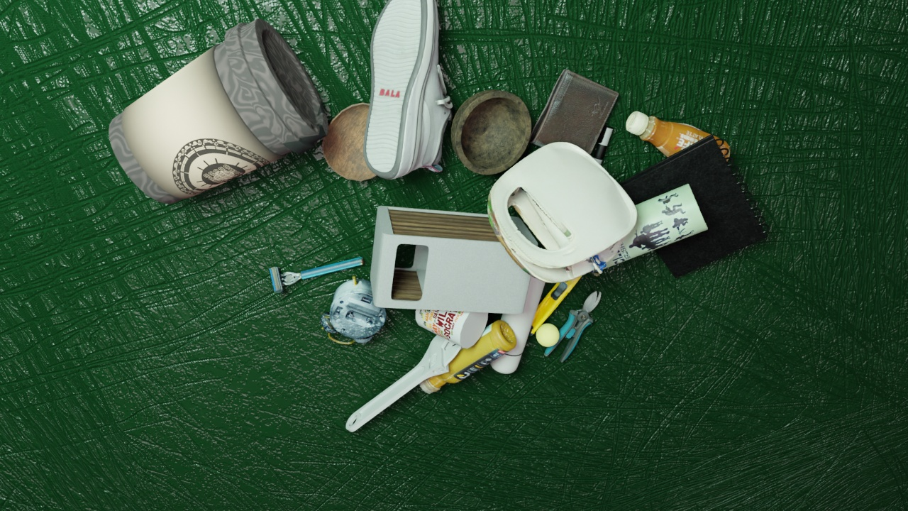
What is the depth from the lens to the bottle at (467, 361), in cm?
108.9
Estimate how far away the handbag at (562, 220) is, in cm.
94.0
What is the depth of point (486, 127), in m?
0.914
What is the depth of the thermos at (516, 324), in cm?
109.1
